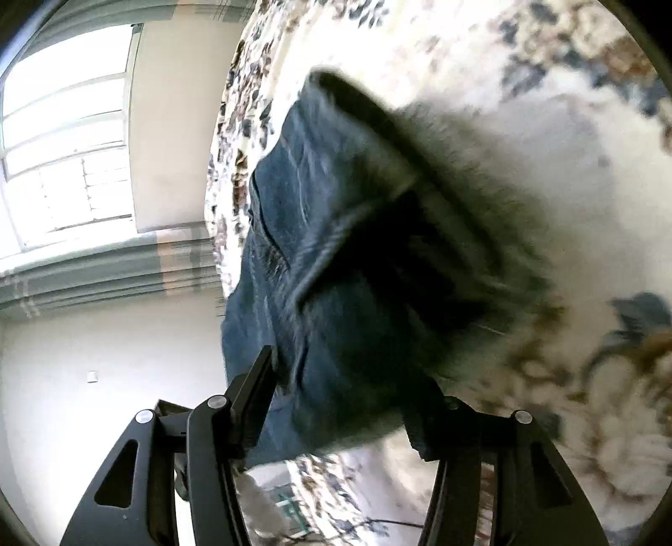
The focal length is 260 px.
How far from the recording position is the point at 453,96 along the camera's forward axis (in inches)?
5.36

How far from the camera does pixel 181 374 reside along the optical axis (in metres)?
1.54

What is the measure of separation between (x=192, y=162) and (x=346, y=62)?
125.3 cm

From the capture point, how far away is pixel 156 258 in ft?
4.43

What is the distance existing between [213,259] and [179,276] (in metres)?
0.29

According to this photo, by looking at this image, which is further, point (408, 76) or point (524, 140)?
point (408, 76)

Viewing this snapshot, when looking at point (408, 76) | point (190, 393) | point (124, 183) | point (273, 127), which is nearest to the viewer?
point (408, 76)

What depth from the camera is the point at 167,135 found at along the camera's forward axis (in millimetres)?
903

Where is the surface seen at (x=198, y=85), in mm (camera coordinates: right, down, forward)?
(-603, -882, 762)

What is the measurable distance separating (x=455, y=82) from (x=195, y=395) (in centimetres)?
196.6

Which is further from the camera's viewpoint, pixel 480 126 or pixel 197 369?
pixel 197 369

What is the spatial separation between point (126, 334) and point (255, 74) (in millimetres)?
1972

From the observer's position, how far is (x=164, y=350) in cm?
157.6

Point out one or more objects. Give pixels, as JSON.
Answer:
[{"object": "jeans", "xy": [336, 261]}, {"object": "bright window", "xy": [63, 135]}]

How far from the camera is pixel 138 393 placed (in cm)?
131.8

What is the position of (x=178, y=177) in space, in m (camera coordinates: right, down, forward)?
(-0.859, -0.589, 1.146)

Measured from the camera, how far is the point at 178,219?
1387 mm

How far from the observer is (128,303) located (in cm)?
158.6
